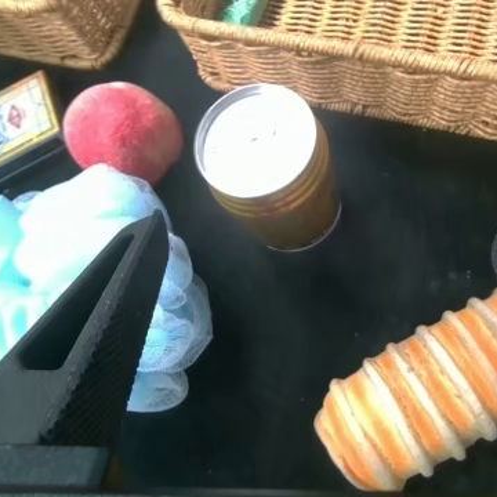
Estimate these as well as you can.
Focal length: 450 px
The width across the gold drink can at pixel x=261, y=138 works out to 6.1 centimetres.
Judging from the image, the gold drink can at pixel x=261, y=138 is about 9.9 centimetres long.
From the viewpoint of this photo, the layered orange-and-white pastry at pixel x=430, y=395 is 21.8 centimetres away.
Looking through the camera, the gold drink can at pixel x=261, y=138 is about 21.5 centimetres away.
